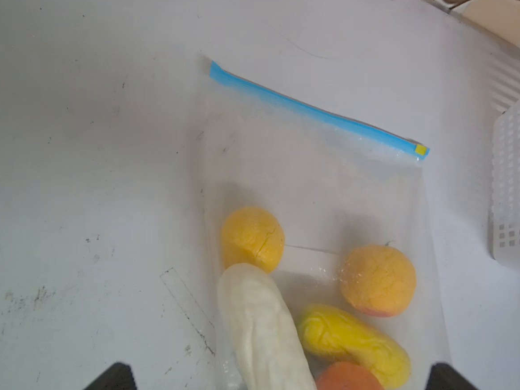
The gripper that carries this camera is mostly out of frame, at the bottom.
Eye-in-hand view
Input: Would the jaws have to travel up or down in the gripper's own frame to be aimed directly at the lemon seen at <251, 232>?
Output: down
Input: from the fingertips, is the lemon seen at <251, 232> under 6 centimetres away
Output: no
